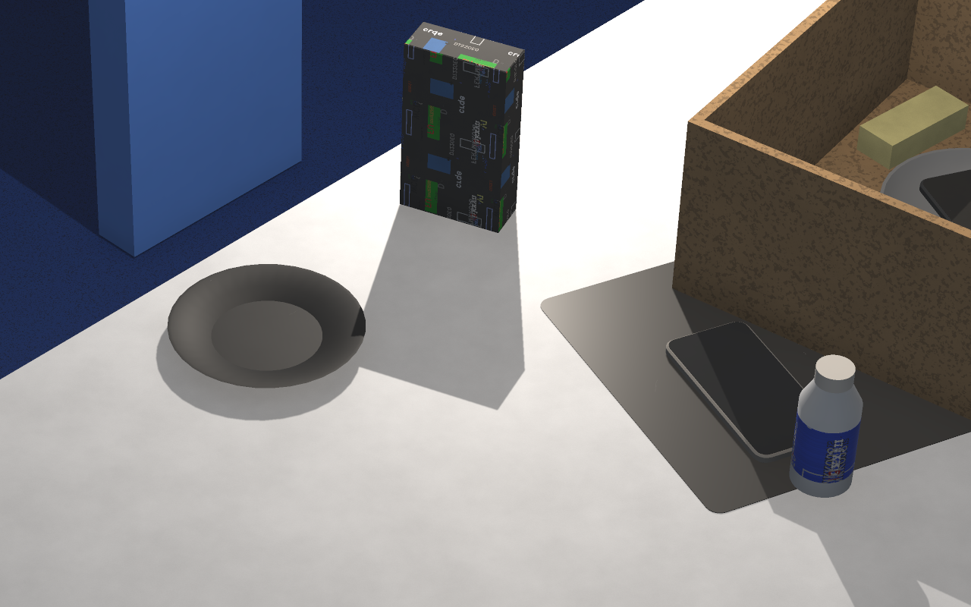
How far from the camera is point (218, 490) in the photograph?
96.53 inches

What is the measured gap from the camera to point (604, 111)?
2868mm

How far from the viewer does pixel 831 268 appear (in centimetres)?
255.5

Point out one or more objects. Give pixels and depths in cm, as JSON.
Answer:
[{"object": "phone", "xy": [742, 386], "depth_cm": 256.0}, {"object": "plate", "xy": [266, 325], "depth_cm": 260.5}]

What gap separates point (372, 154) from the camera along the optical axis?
13.483 feet

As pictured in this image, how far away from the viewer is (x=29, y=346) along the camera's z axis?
12.402ft

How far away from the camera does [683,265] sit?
8.688 feet

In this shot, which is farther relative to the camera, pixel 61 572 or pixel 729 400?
pixel 729 400

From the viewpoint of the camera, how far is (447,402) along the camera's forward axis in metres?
2.544

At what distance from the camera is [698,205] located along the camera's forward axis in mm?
2604

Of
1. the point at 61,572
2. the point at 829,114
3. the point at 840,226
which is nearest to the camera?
the point at 61,572

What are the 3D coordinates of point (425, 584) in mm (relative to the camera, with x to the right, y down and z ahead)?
(-44, 209, 2379)

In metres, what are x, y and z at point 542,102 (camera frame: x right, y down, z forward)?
(0.051, -0.180, 2.876)

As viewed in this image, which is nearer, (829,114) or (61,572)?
(61,572)

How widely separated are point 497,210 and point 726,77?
0.325 m

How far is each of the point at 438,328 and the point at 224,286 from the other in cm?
18.0

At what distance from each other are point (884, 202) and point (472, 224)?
399mm

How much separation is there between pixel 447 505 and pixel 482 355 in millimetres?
184
